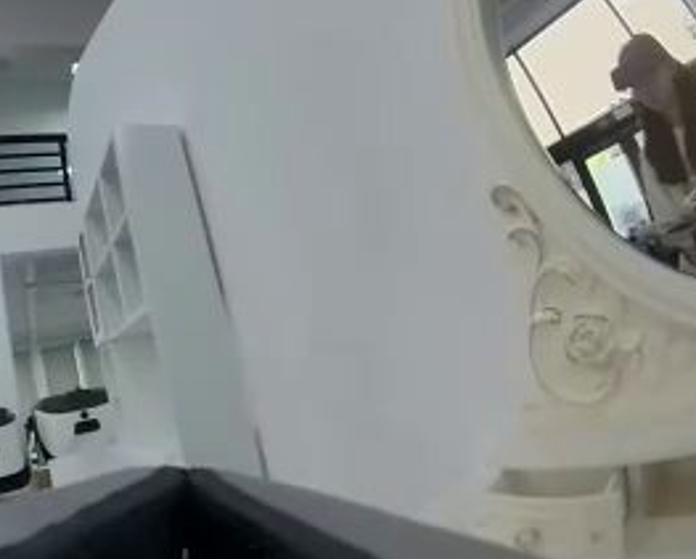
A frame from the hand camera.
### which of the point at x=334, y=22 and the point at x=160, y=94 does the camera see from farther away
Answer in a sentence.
It would be the point at x=160, y=94.

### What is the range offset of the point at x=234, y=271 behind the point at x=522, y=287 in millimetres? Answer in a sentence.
The point at x=234, y=271 is farther by 547 millimetres.

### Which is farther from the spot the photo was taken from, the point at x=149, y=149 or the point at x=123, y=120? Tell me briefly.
Farther: the point at x=123, y=120

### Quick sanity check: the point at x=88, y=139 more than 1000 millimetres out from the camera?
yes

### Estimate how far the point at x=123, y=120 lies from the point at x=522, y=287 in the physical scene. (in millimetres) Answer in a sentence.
I get 1975 millimetres.

